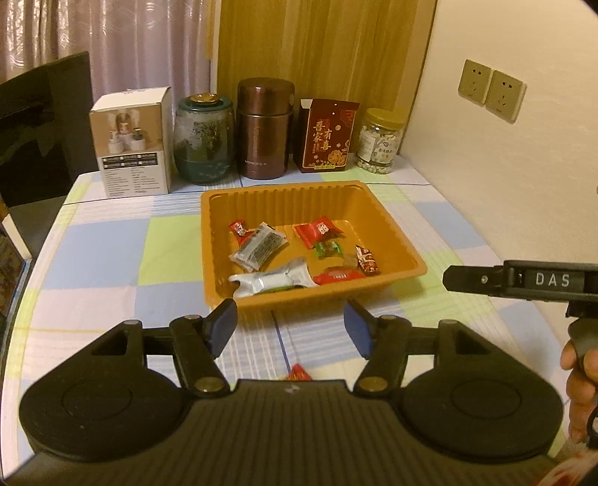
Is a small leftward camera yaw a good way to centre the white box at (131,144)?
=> yes
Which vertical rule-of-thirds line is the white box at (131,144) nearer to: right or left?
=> left
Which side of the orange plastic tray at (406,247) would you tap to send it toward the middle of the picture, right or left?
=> right
